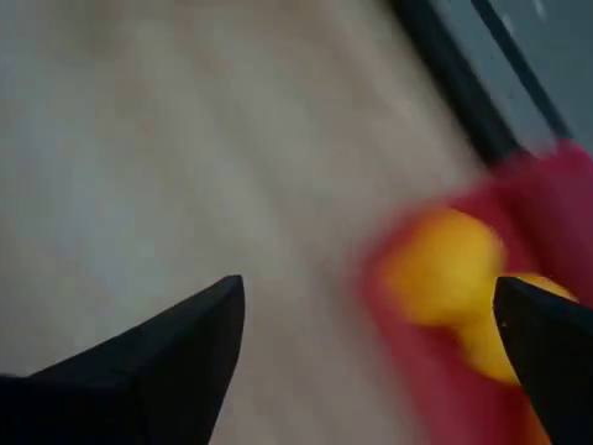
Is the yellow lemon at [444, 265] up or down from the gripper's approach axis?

Down.

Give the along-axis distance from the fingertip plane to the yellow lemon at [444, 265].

About 7.5 centimeters.

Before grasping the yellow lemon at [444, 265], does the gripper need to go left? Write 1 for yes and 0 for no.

0

